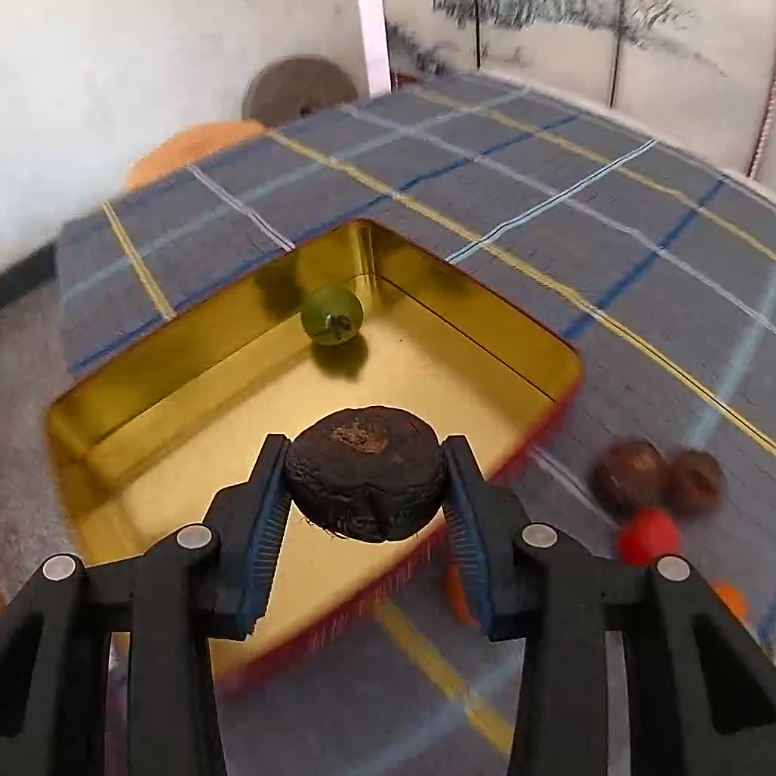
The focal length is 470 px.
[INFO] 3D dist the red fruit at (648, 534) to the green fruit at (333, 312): 8 inches
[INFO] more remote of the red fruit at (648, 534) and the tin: the tin
